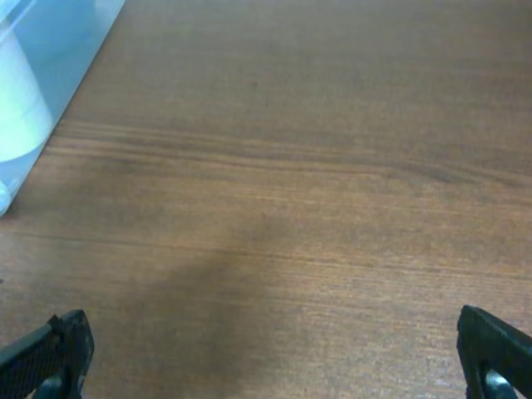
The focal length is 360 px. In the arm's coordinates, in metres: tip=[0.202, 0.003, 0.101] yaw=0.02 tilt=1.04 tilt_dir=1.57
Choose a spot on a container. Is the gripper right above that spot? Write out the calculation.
Container: pixel (6, 51)
Going straight down, the gripper lands at: (258, 389)
Gap right in the image ≈ -0.157 m
Gap up in the image ≈ 0.169 m
Image right, in the arm's axes = (cos(yaw), sin(yaw)) = (cos(0.02), sin(0.02)) = (1.000, 0.020)
Image up, in the arm's axes = (-sin(yaw), cos(yaw)) = (-0.020, 1.000)
Move = gap right × image right + gap up × image up = -0.157 × (1.000, 0.020) + 0.169 × (-0.020, 1.000) = (-0.160, 0.166) m
Goal = tip + move = (0.202, 0.003) + (-0.160, 0.166) = (0.042, 0.169) m
Distance to move = √((-0.160)² + 0.166²) = 0.231 m
Lined up (within 0.02 m)? 0.231 ≥ 0.02, so no
